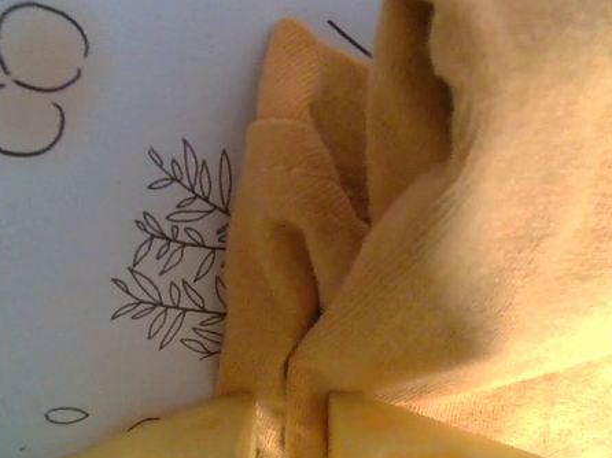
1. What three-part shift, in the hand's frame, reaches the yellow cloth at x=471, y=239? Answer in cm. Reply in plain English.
The TCP reaches the yellow cloth at x=471, y=239 after a tool-frame translation of 2.3 centimeters to the right, 3.9 centimeters up and 0.8 centimeters back.
